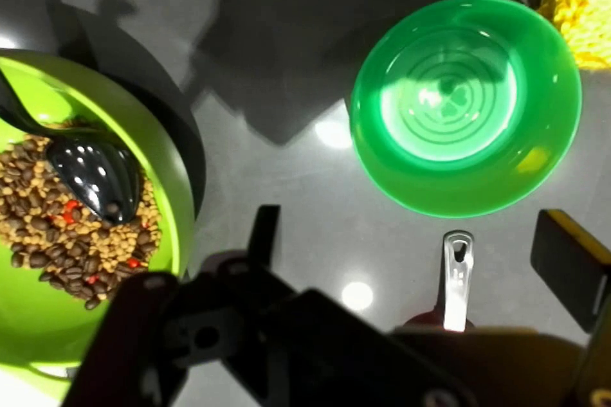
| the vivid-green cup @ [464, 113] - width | 12.2 cm |
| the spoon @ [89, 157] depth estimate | 27.9 cm |
